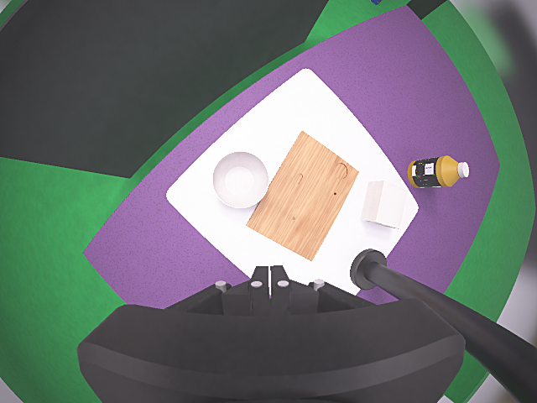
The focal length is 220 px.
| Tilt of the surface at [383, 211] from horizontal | 1 degree |
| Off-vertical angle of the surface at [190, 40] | 0 degrees |
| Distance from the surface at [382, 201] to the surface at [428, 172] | 15cm |
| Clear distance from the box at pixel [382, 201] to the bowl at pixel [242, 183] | 21cm |
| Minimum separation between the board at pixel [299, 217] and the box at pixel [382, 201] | 3cm |
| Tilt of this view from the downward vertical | 11 degrees |
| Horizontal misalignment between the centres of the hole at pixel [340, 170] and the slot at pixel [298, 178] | 9cm |
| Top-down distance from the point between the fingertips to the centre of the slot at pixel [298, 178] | 13cm |
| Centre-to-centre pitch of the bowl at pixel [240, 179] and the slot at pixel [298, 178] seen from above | 10cm |
